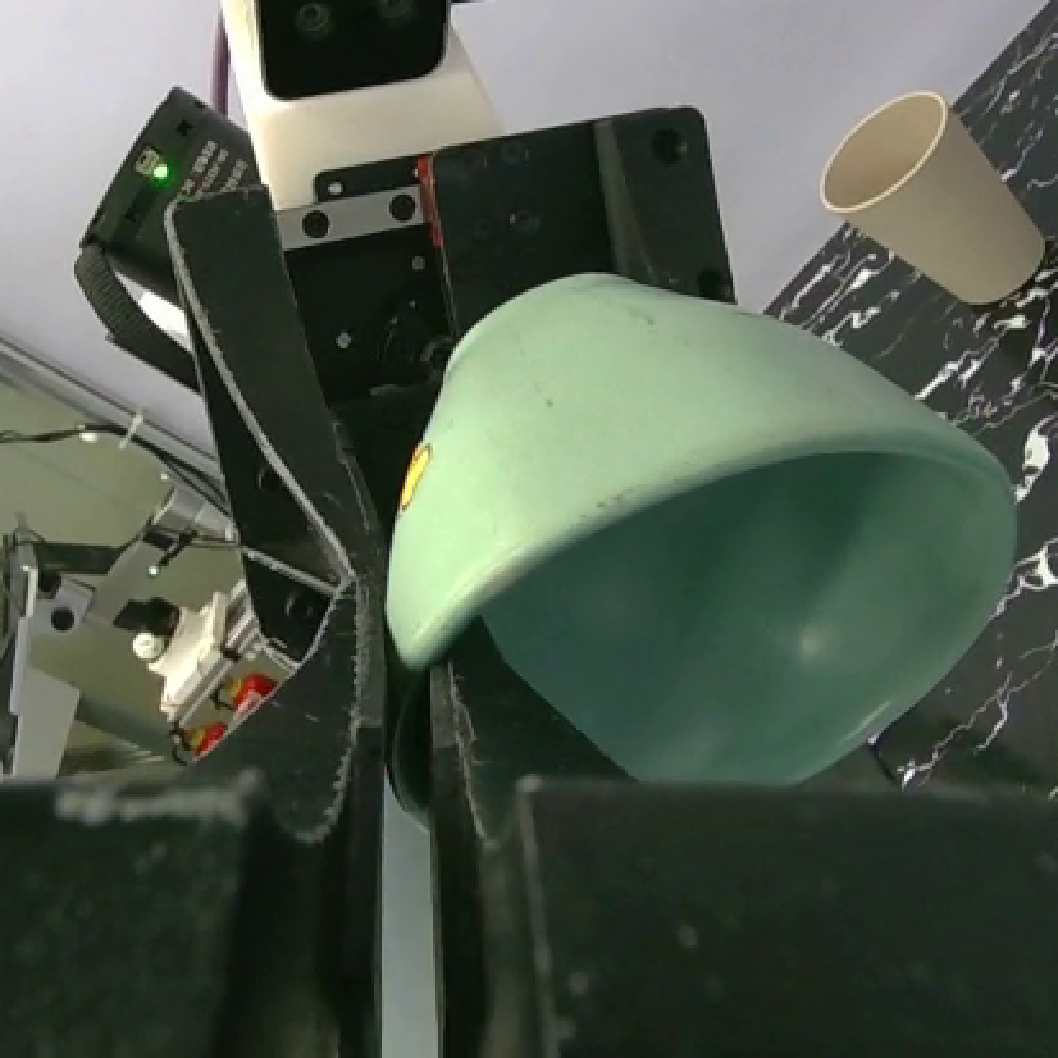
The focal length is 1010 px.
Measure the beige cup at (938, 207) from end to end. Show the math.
Actual size ≈ 14.5 cm
Endpoints: (857, 126), (1018, 287)
Apparent size = √((1018 - 857)² + (287 - 126)²) = 228 px
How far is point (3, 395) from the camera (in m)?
0.934
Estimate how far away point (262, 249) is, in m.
0.199
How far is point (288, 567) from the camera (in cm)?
21.8
